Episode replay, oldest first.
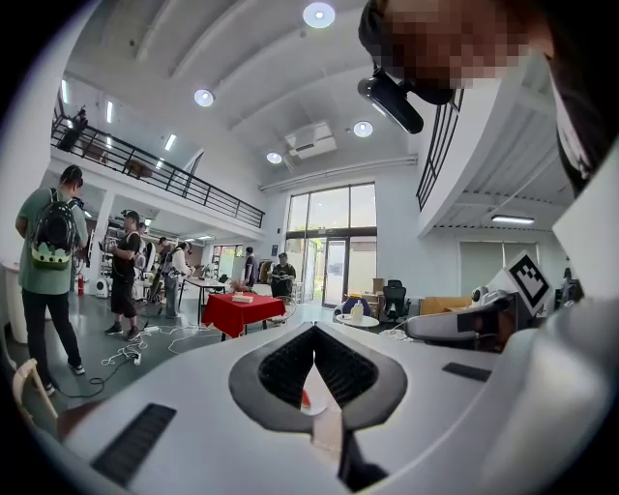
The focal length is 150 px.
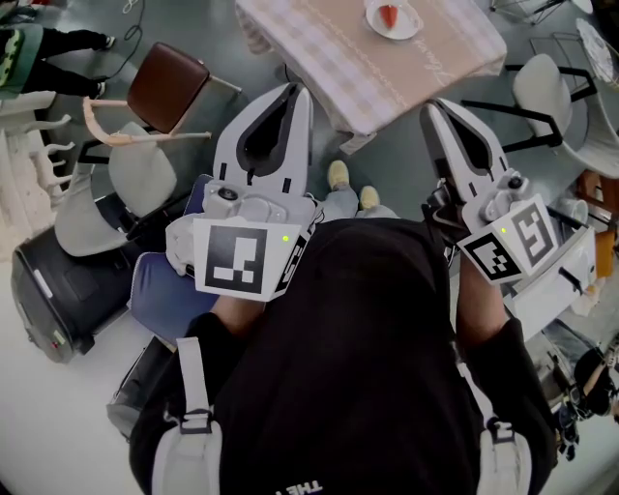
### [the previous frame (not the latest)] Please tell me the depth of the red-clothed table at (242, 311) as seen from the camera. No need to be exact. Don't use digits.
four feet

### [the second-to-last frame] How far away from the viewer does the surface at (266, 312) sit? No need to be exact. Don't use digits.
five feet

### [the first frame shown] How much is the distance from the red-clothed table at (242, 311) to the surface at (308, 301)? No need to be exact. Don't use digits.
thirteen feet

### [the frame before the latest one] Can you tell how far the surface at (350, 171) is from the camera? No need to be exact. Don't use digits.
fifteen feet

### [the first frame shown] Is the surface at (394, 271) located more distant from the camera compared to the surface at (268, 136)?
no

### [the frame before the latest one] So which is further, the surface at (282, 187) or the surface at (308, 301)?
the surface at (282, 187)

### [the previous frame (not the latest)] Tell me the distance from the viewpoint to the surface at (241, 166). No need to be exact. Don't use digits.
seventeen feet

